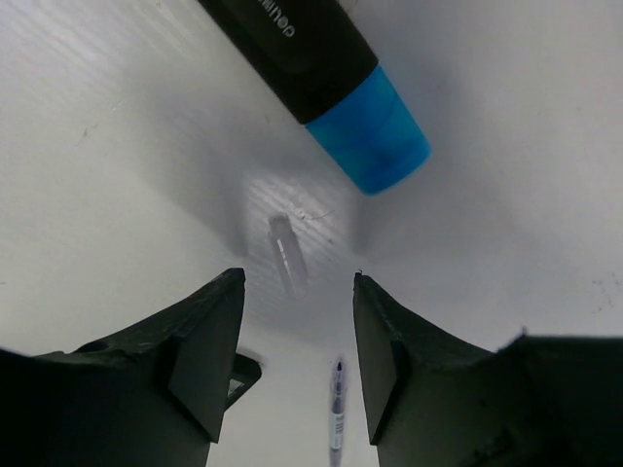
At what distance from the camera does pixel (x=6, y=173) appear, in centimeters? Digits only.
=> 12.8
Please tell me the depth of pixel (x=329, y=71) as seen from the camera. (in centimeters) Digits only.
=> 9.6
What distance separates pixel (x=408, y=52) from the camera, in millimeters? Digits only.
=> 108
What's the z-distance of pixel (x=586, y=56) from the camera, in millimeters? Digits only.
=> 110
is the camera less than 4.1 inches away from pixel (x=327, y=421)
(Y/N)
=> N
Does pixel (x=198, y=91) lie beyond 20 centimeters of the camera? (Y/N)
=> N
